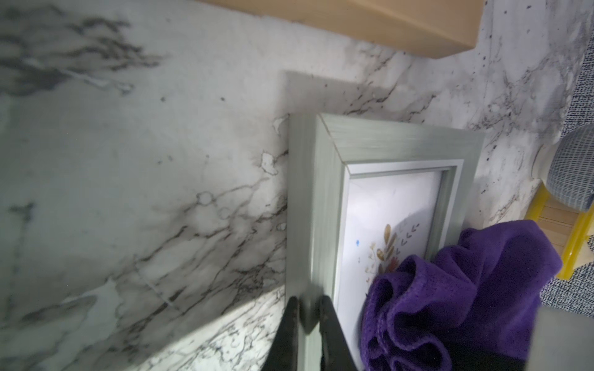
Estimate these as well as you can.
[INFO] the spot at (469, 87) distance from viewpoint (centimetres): 15
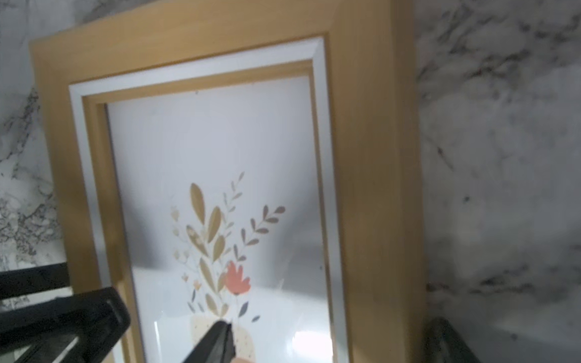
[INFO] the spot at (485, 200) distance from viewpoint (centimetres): 8
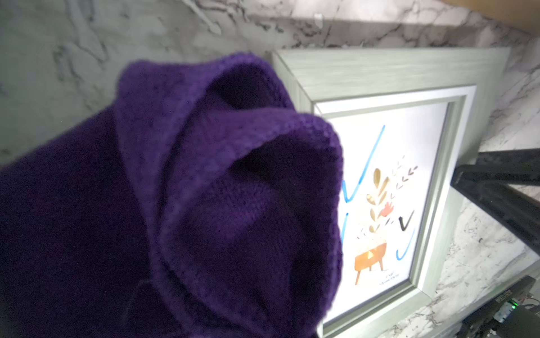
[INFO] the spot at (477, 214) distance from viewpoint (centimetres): 20
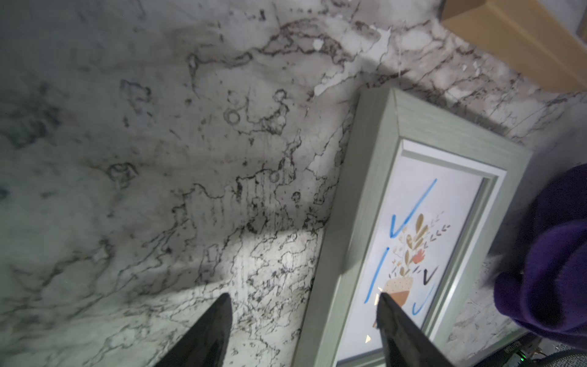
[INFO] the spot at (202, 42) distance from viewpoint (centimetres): 7
